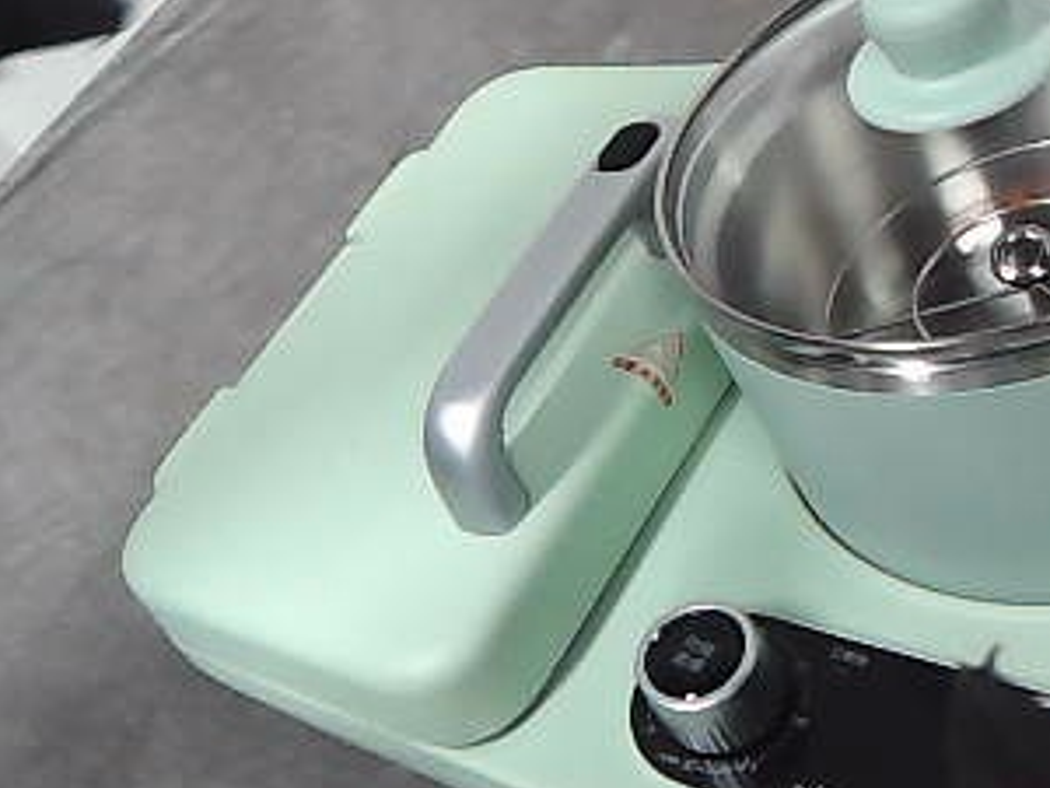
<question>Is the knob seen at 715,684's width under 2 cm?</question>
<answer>No</answer>
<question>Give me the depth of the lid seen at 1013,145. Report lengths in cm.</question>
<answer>35.4 cm</answer>
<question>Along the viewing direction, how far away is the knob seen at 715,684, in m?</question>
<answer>0.391 m</answer>
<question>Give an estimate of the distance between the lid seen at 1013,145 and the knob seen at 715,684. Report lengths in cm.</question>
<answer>14.6 cm</answer>
